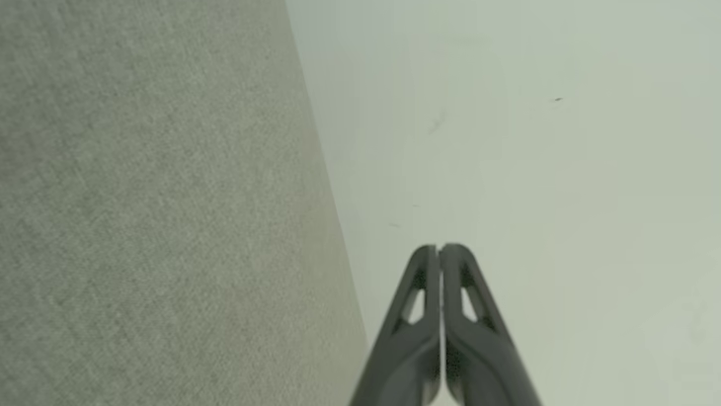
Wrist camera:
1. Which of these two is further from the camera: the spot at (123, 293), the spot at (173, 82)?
The spot at (173, 82)
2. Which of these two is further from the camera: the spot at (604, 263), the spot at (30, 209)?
The spot at (604, 263)
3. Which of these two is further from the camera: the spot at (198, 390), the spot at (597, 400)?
The spot at (597, 400)
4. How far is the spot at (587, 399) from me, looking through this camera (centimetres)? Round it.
Approximately 82 cm
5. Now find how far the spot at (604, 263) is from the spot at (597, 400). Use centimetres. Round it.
Approximately 28 cm
